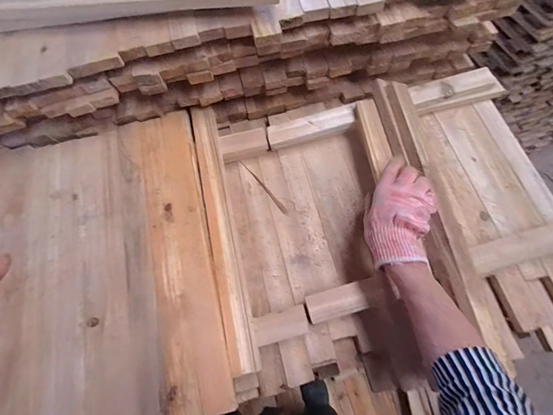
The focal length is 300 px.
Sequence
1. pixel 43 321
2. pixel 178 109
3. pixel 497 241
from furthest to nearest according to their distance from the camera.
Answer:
1. pixel 178 109
2. pixel 497 241
3. pixel 43 321

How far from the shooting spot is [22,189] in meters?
0.534

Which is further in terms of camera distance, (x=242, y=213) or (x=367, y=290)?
(x=242, y=213)

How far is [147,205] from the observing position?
0.505m

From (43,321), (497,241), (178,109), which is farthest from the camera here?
(178,109)

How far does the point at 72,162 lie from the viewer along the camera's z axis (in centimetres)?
55.1

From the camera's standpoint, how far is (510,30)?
1.301 meters

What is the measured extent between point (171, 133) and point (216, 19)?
208 mm

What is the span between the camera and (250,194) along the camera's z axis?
585 mm

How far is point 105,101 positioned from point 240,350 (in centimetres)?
45.8

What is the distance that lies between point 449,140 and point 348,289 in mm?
374

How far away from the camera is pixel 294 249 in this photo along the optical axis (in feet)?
1.761

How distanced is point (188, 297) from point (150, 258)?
0.090 metres

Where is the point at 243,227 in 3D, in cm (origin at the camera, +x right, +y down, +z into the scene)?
(-6.1, 3.8, 55.9)

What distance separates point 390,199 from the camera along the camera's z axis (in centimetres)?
43.7

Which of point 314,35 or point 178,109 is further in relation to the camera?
point 178,109

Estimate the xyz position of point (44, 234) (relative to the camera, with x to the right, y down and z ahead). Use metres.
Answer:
(-0.382, 0.044, 0.498)

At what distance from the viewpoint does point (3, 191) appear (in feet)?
1.752

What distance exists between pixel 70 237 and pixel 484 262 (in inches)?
26.00

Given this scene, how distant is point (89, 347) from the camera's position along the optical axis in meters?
0.426

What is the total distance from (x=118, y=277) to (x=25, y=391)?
0.605ft

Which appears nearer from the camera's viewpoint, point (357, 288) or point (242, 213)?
point (357, 288)

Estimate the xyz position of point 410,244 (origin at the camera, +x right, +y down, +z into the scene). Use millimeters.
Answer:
(180, 50, 405)
